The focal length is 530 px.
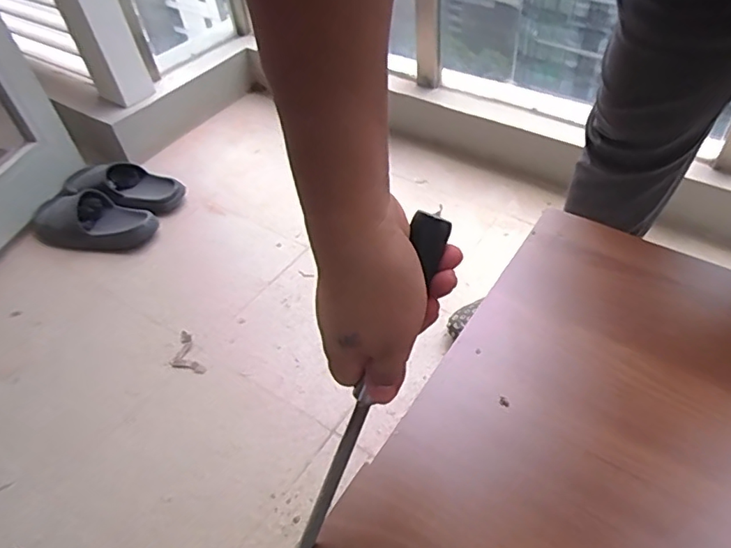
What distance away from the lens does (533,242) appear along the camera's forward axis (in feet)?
1.829

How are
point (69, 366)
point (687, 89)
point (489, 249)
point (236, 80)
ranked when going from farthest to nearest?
point (236, 80) > point (489, 249) > point (69, 366) > point (687, 89)

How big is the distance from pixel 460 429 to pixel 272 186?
0.968m

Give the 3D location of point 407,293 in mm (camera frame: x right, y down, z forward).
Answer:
(23, 11, 291)

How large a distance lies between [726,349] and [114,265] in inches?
40.96

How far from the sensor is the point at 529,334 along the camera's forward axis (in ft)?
1.559

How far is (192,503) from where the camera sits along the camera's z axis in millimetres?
774

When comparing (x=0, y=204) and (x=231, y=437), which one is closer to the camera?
(x=231, y=437)

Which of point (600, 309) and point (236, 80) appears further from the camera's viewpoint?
point (236, 80)

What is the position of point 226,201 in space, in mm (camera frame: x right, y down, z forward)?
(-313, -166, 1239)

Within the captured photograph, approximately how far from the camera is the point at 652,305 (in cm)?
50.9

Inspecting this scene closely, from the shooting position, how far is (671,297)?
52.1 centimetres

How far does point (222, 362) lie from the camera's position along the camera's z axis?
939 millimetres

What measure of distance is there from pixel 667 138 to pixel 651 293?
0.623ft

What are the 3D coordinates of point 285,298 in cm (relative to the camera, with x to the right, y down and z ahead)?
(-15.2, 4.6, 104.2)

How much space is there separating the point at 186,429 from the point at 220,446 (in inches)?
2.50

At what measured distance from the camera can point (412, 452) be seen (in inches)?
16.37

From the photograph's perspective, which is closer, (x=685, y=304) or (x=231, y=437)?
(x=685, y=304)

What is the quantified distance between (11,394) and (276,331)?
1.438ft

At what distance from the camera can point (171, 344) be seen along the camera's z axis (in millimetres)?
964

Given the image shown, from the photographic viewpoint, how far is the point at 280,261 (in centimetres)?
110.1

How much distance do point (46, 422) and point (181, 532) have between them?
0.312 meters

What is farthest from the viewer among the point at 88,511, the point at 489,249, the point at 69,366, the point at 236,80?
the point at 236,80
